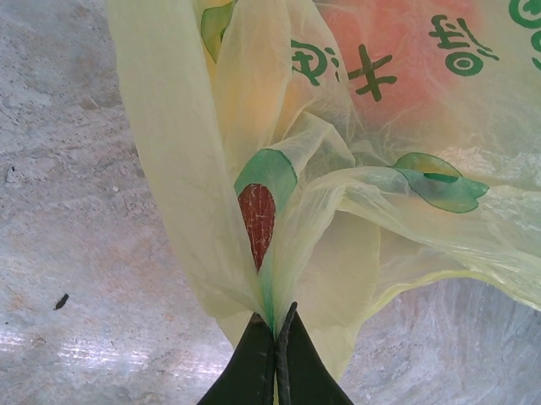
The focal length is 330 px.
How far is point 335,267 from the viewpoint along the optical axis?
245mm

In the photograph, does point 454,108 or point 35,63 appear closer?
point 35,63

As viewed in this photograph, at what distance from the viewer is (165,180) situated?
7.49 inches

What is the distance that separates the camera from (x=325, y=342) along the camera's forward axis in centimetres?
24.5

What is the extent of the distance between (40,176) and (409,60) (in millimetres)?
250

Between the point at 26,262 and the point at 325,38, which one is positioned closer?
the point at 26,262

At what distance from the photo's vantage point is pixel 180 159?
0.185m

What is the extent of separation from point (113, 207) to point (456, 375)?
0.337 meters

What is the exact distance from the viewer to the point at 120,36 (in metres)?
0.186

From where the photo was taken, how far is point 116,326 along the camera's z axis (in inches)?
7.70

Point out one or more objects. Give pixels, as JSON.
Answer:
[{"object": "plastic bag", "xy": [254, 126]}]

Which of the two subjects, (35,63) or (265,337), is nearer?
(265,337)

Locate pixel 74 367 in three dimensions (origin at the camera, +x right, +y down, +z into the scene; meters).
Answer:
(-0.112, 0.094, 0.188)

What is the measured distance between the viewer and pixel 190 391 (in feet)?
0.705

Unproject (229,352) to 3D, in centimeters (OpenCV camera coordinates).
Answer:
(-2.7, 10.0, 22.3)

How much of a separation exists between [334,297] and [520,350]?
10.07 inches

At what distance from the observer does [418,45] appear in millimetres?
240

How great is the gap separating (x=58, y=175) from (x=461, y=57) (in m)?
0.283
